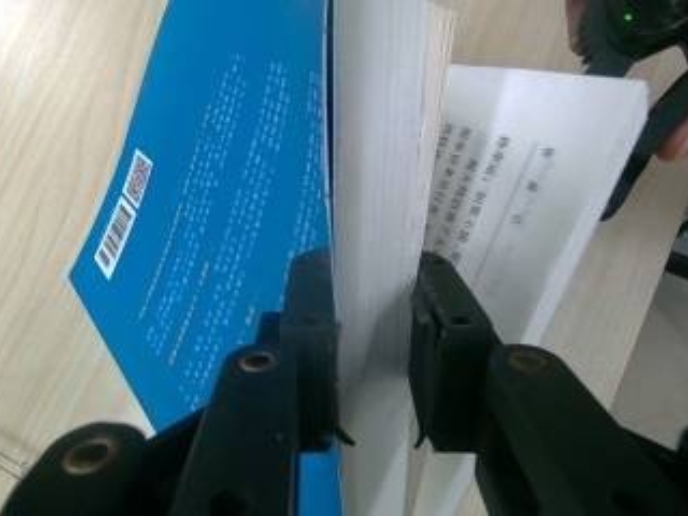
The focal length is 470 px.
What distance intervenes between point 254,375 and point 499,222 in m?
0.092

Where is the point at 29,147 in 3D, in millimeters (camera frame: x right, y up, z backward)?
(-214, 75, -306)

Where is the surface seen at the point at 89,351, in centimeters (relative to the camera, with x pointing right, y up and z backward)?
(-16.2, -5.9, -28.8)

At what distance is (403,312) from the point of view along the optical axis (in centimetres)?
9.4

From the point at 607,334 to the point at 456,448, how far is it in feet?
0.802

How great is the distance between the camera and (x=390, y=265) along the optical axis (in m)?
0.088

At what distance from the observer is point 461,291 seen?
90mm

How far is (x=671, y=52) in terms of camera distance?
0.987 ft

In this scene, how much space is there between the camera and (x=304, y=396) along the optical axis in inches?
3.07

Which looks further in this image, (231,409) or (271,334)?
(271,334)

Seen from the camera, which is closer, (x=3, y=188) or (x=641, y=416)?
(x=3, y=188)

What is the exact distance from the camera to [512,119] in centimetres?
14.0

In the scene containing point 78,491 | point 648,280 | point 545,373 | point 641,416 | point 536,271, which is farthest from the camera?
point 641,416

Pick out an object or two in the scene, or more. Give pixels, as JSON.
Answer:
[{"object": "blue cover", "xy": [222, 203]}]

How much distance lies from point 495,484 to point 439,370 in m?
0.018

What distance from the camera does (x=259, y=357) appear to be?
7.1cm

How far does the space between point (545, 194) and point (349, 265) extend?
7.5 centimetres

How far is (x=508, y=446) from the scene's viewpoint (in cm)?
6.9
